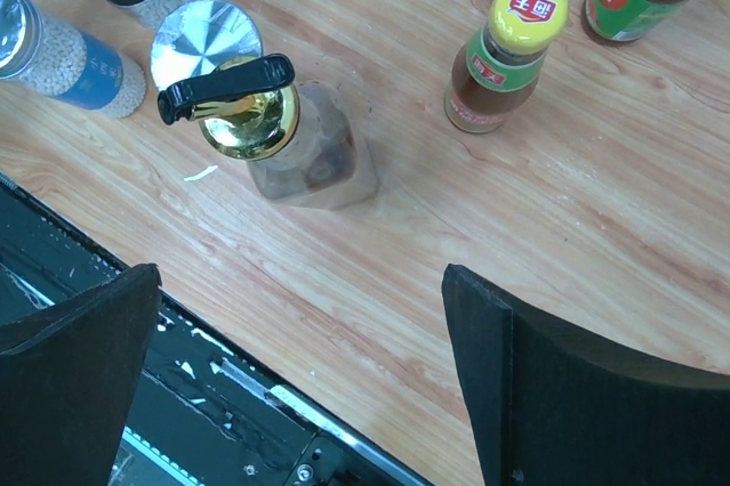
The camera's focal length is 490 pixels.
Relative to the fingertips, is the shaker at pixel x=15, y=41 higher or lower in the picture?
higher
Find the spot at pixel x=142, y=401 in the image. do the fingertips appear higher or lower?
higher
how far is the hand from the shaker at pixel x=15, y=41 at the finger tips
27.8 cm
